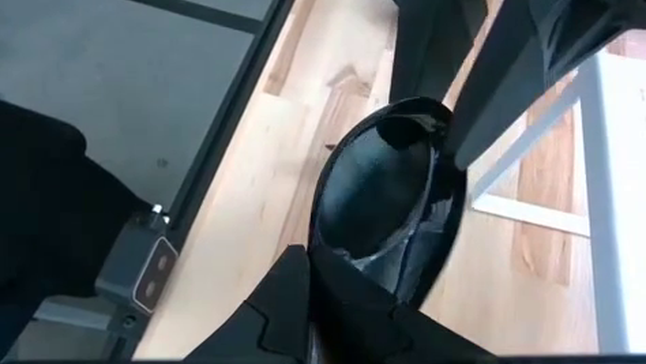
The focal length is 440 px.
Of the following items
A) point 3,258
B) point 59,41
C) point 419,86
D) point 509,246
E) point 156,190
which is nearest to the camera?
point 419,86

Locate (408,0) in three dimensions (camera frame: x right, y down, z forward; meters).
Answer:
(0.023, -0.049, 0.125)

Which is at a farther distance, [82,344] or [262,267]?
[82,344]

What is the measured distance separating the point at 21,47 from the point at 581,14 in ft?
5.410

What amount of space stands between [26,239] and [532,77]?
545mm

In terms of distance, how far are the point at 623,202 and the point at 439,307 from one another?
151 mm

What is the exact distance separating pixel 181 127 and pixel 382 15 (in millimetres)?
959

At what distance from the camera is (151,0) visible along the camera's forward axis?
59.04 inches

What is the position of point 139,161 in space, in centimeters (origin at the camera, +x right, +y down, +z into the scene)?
(-51.5, -5.7, 120.6)

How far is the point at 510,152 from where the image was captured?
0.298 metres

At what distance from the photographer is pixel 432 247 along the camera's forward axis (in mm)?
122

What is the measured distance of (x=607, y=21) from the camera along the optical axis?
0.126 metres

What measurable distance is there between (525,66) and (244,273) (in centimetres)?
23.8

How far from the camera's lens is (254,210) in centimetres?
32.8

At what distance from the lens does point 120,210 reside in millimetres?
523

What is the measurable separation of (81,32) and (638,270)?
1.614 meters

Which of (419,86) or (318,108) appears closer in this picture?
(419,86)

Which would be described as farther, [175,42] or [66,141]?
[175,42]

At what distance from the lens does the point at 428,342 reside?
6.5 centimetres

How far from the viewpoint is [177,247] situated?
1.006ft

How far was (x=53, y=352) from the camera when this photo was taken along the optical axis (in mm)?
946

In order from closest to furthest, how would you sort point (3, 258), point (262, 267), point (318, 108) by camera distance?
1. point (262, 267)
2. point (318, 108)
3. point (3, 258)

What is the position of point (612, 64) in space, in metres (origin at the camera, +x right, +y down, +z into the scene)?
(0.136, -0.055, 0.225)
